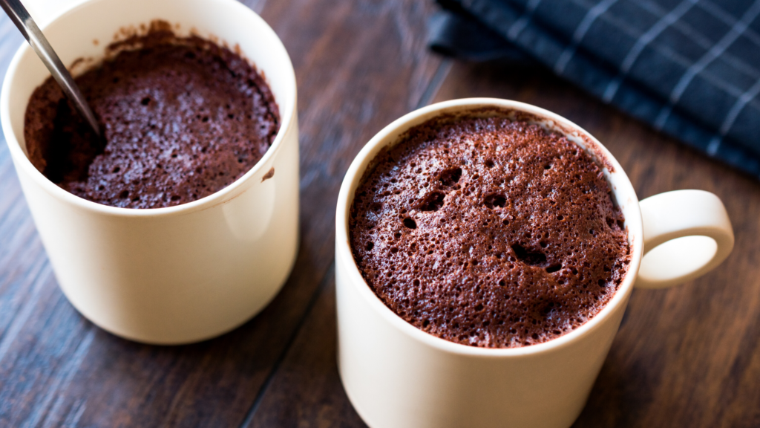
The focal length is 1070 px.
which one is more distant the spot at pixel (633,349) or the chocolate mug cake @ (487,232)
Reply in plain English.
The more distant is the spot at pixel (633,349).
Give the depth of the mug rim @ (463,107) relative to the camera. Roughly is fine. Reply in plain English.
Its depth is about 0.31 m.
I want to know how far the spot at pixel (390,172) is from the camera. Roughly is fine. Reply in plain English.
About 0.31 m.
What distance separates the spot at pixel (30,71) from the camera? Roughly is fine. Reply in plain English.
The depth is 0.32 m.
